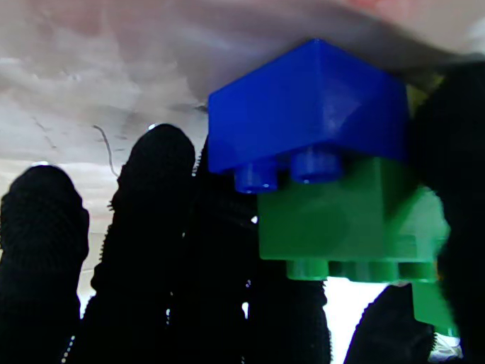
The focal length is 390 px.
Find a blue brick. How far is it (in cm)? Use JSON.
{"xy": [315, 110], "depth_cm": 6.6}
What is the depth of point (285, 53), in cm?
7.3
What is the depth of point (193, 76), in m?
0.085
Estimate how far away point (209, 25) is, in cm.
6.8
